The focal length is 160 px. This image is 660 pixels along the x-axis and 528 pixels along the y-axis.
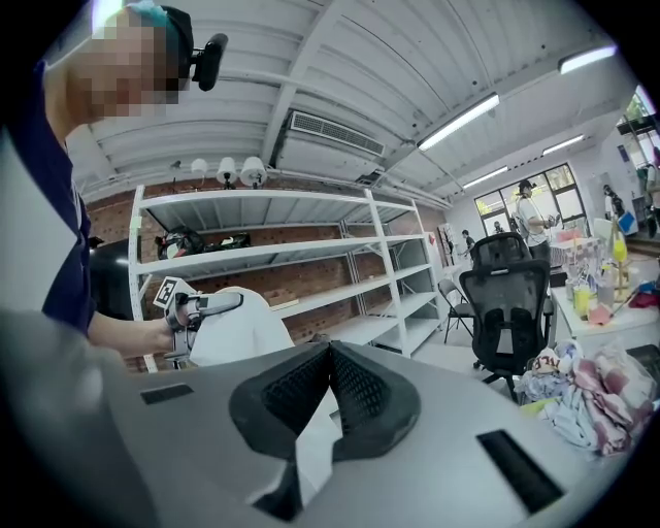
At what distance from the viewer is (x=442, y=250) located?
3.644 metres

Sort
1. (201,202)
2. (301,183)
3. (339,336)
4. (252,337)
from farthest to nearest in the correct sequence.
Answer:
1. (301,183)
2. (339,336)
3. (201,202)
4. (252,337)

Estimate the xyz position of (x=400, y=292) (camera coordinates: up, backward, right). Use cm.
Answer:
(-45.9, -245.1, 115.3)

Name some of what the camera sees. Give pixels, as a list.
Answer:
- chair [514,300]

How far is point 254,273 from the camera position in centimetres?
144.0

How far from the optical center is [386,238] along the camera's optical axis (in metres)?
1.554

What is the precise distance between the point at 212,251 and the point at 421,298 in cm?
226.1

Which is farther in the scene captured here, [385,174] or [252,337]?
[385,174]

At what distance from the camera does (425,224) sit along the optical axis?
354.4cm

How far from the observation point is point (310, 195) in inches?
46.74

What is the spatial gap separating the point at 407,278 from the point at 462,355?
1.395 metres

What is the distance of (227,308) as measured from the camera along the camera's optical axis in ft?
0.764

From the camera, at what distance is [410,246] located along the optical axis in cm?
229.0

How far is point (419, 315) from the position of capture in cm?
220.7

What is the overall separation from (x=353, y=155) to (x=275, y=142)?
3.109 feet

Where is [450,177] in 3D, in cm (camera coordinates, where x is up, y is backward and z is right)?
(206.5, -288.4, 281.3)

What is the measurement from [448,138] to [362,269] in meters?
2.621

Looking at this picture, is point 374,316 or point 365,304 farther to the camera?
point 365,304
